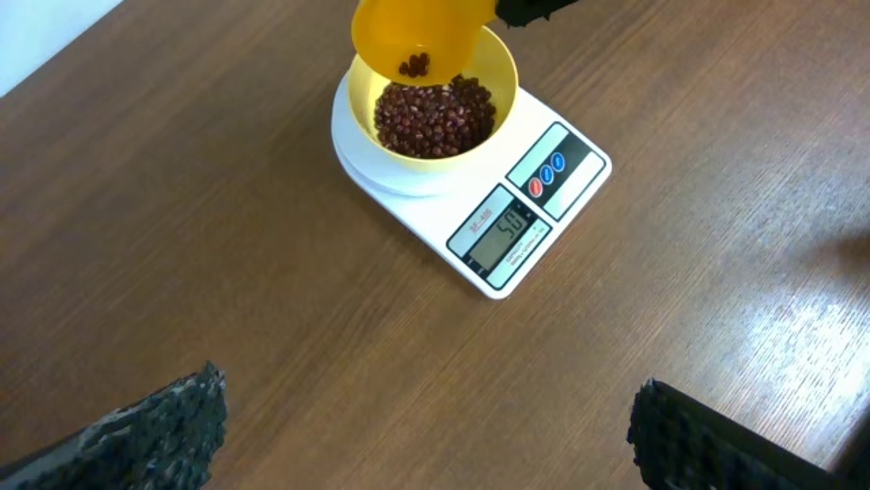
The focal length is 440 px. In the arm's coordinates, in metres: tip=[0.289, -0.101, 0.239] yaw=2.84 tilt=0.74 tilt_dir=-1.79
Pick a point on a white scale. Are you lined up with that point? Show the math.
White scale: pixel (491, 211)
Where the gripper would land, going straight down: (457, 382)
Gap right in the picture ≈ 0.027 m
Gap up in the picture ≈ 0.129 m
Picture right, in the arm's axes = (cos(yaw), sin(yaw)) = (cos(2.84), sin(2.84)) = (-0.955, 0.297)
Picture up, in the arm's axes = (-sin(yaw), cos(yaw)) = (-0.297, -0.955)
Move = gap right * picture right + gap up * picture up = 0.027 * (-0.955, 0.297) + 0.129 * (-0.297, -0.955) = (-0.064, -0.115) m
Goal = tip + move = (0.289, -0.101) + (-0.064, -0.115) = (0.225, -0.216) m
Length of the move = sqrt((-0.064)^2 + (-0.115)^2) = 0.132 m
Lined up (within 0.02 m)? 0.132 >= 0.02, so no
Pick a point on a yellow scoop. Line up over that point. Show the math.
Yellow scoop: pixel (403, 27)
Where the gripper would land, going straight down: (457, 382)
Gap right in the picture ≈ -0.027 m
Gap up in the picture ≈ 0.190 m
Picture right, in the arm's axes = (cos(yaw), sin(yaw)) = (cos(2.84), sin(2.84)) = (-0.955, 0.297)
Picture up, in the arm's axes = (-sin(yaw), cos(yaw)) = (-0.297, -0.955)
Move = gap right * picture right + gap up * picture up = -0.027 * (-0.955, 0.297) + 0.190 * (-0.297, -0.955) = (-0.031, -0.189) m
Goal = tip + move = (0.289, -0.101) + (-0.031, -0.189) = (0.258, -0.290) m
Length of the move = sqrt((-0.031)^2 + (-0.189)^2) = 0.192 m
Lined up before moving (within 0.02 m)? 0.192 >= 0.02, so no
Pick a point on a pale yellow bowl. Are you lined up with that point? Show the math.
Pale yellow bowl: pixel (494, 67)
Where the gripper would land, going straight down: (457, 382)
Gap right in the picture ≈ 0.030 m
Gap up in the picture ≈ 0.227 m
Picture right, in the arm's axes = (cos(yaw), sin(yaw)) = (cos(2.84), sin(2.84)) = (-0.955, 0.297)
Picture up, in the arm's axes = (-sin(yaw), cos(yaw)) = (-0.297, -0.955)
Move = gap right * picture right + gap up * picture up = 0.030 * (-0.955, 0.297) + 0.227 * (-0.297, -0.955) = (-0.096, -0.208) m
Goal = tip + move = (0.289, -0.101) + (-0.096, -0.208) = (0.193, -0.309) m
Length of the move = sqrt((-0.096)^2 + (-0.208)^2) = 0.229 m
Lined up (within 0.02 m)? 0.229 >= 0.02, so no
